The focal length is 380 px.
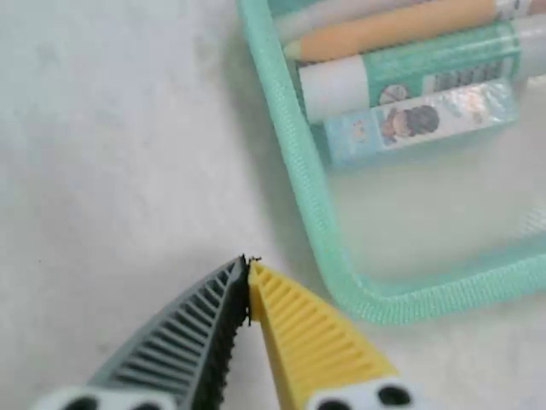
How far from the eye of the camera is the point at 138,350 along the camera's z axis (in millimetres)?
87

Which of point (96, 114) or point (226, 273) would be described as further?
point (96, 114)

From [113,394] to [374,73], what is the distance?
0.398 ft

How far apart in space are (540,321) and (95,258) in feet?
0.552

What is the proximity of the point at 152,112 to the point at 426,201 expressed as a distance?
11.7cm

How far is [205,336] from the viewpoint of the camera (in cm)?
9.5

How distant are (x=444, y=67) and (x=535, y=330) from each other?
0.311 ft

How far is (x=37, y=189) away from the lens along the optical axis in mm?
171

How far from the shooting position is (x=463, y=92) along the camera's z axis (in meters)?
0.134

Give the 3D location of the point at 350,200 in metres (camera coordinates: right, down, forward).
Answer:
(0.029, -0.002, 0.147)

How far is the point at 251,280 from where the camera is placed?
117 mm

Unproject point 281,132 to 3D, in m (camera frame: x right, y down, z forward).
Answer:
(0.003, -0.027, 0.145)

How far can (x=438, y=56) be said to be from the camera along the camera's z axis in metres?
0.133

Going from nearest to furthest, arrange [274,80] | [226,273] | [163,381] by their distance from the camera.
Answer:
1. [163,381]
2. [226,273]
3. [274,80]

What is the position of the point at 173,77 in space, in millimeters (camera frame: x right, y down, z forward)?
(-43, -55, 166)

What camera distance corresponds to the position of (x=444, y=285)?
0.425 ft

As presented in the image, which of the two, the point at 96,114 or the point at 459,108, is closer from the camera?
the point at 459,108

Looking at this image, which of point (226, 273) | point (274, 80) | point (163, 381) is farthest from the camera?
point (274, 80)

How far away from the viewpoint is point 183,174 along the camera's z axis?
15.9 cm

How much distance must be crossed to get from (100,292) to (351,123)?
0.120 metres

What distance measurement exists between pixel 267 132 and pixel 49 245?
4.11 inches

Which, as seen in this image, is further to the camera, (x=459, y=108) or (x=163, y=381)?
(x=459, y=108)

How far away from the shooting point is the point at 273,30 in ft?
0.495
